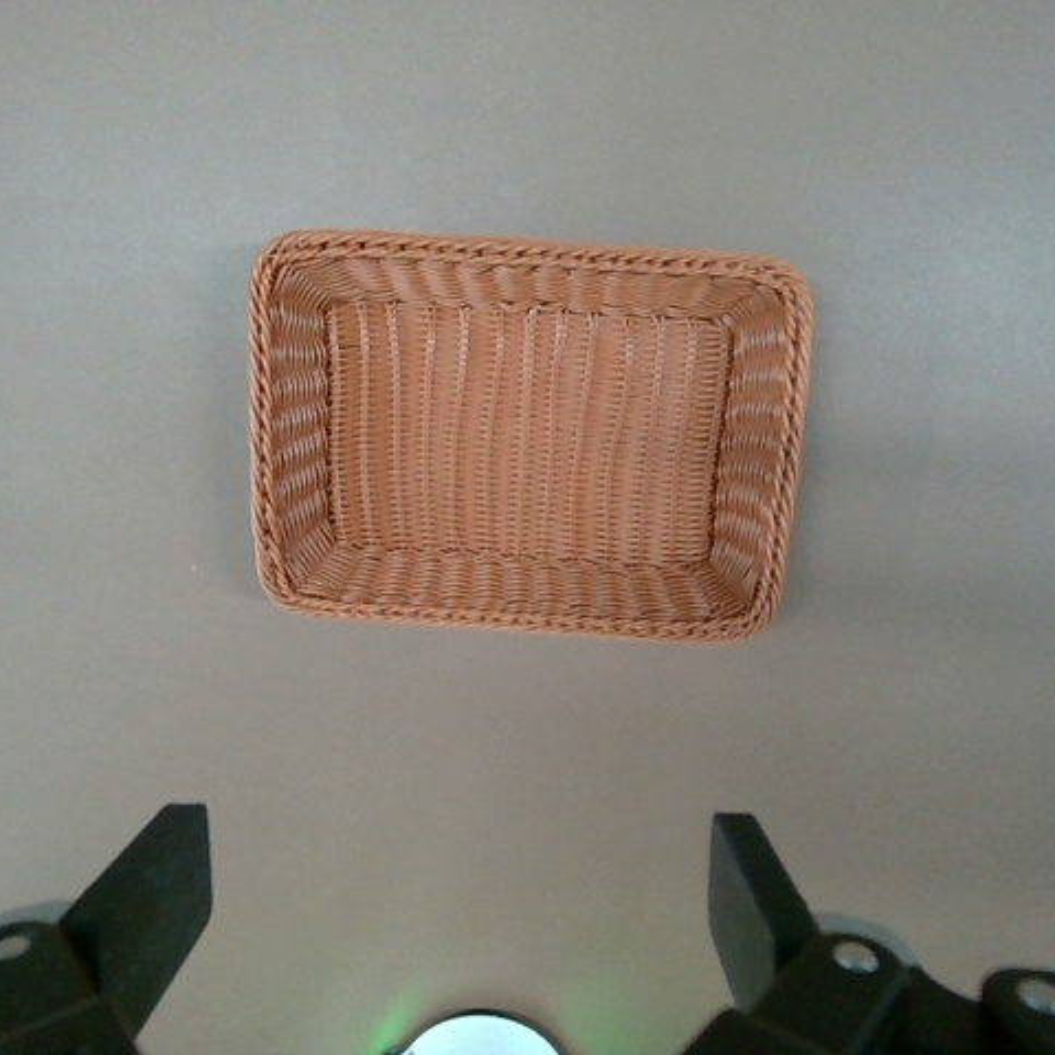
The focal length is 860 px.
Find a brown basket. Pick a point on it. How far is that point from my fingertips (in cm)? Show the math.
Where the fingertips would meet: at (461, 859), depth ≈ 16.4 cm
Brown basket: at (515, 434), depth ≈ 59.4 cm
Forward = object depth - fingertip depth = 59.4 - 16.4 = 43.0 cm
Right of the fingertips ≈ 1.1 cm
Down from the fingertips ≈ -13.4 cm
Straight-line distance = √(forward² + right² + down²) = √(43.0² + 1.1² + (-13.4)²) = 45.1 cm
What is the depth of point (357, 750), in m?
0.66
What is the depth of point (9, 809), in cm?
67.9
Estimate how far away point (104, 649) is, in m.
0.65
